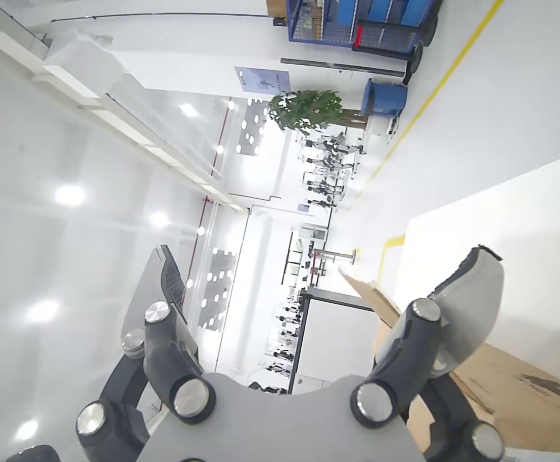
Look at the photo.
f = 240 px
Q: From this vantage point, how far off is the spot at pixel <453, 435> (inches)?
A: 2.6
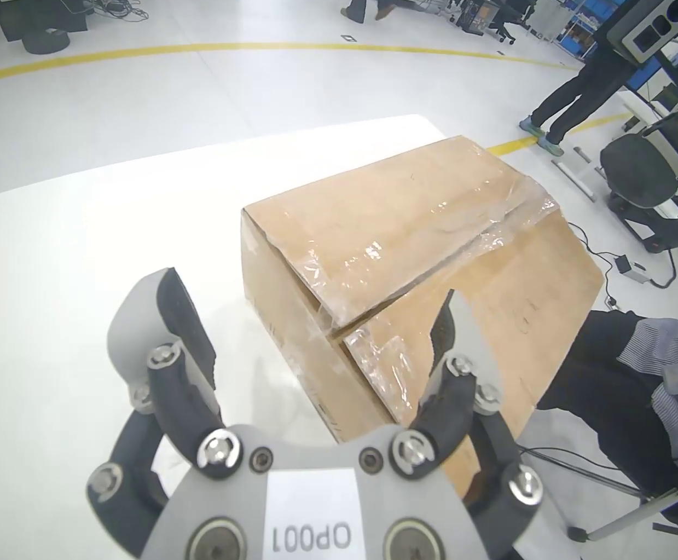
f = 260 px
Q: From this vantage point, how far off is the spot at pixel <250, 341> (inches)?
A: 12.0
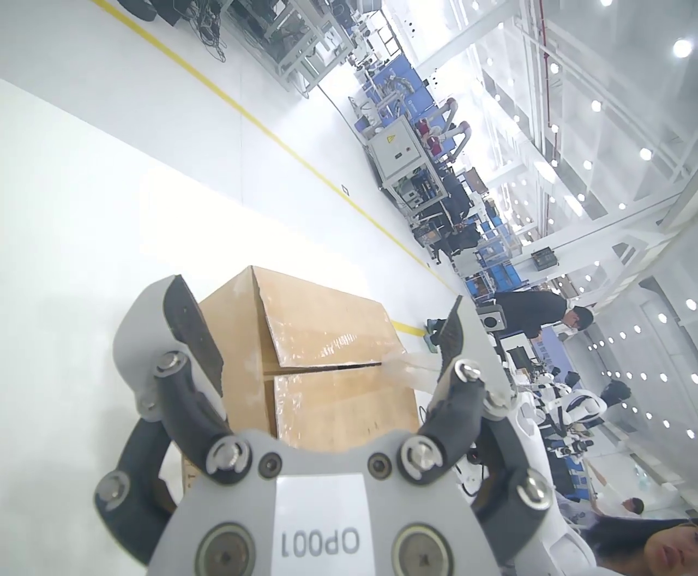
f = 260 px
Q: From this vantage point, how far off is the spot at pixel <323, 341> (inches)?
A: 11.9
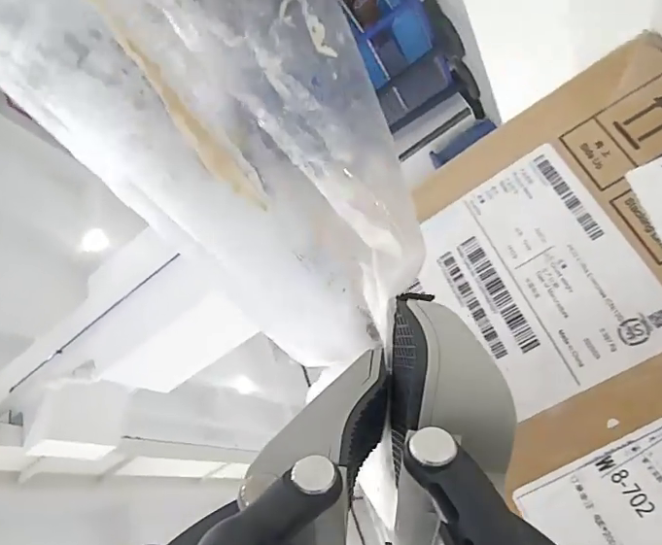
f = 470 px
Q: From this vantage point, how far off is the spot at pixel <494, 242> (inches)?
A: 8.0
